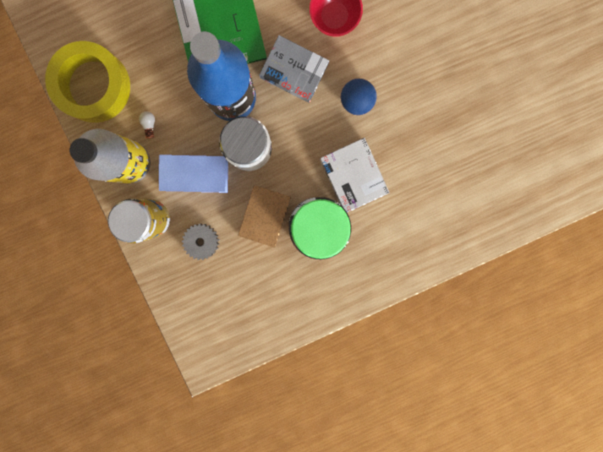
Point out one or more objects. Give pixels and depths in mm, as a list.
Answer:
- bottle [110,157]: 750 mm
- box [293,68]: 892 mm
- bulb [147,123]: 897 mm
- bowl [336,8]: 913 mm

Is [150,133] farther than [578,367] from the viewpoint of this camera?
No

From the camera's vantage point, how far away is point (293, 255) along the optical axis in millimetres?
931

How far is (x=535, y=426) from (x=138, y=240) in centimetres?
153.4

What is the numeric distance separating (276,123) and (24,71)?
119.0 centimetres

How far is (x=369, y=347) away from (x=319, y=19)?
1.156 meters

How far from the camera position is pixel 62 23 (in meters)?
0.908

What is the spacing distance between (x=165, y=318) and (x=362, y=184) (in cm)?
37.7

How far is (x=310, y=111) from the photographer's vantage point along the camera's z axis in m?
0.922

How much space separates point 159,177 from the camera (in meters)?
0.886

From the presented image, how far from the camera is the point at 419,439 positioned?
1.831 metres

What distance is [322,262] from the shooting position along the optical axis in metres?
0.933

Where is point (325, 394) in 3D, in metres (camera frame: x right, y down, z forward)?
(0.073, 0.523, 1.818)

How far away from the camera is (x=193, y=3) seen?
2.953 feet

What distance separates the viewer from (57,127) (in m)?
1.764

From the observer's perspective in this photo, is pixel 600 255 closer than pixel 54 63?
No

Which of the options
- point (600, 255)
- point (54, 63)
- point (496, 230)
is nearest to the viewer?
point (54, 63)

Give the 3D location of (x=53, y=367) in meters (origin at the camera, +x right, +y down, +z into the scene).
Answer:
(-0.767, 0.439, 1.795)
